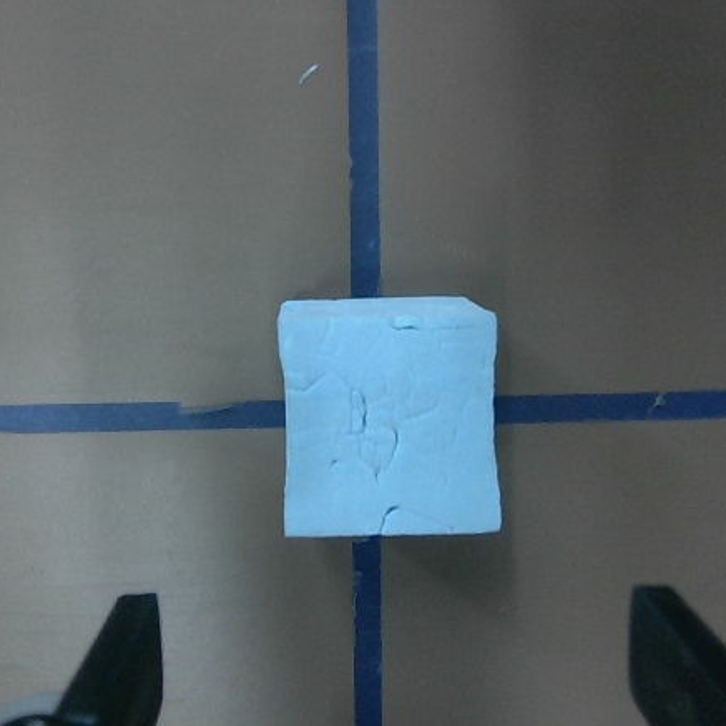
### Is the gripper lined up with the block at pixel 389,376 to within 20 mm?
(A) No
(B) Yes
A

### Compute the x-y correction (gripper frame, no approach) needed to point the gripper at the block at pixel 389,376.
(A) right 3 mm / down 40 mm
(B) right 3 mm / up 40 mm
B

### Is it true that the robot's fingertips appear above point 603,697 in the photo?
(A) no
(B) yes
B

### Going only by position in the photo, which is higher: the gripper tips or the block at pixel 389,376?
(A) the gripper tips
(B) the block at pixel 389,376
B

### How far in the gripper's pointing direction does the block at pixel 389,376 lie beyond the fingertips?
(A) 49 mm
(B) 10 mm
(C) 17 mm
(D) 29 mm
A

